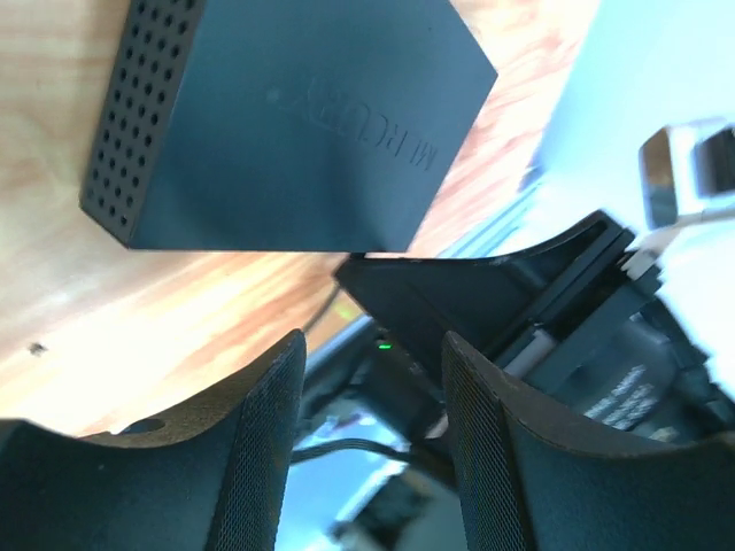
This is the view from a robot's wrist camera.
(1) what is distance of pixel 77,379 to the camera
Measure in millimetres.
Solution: 150 millimetres
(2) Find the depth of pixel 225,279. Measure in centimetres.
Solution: 18.2 centimetres
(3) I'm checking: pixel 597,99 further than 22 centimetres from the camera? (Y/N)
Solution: Y
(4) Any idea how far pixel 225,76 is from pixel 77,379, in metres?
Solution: 0.115 metres
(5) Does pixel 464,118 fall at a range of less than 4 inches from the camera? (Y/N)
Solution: N
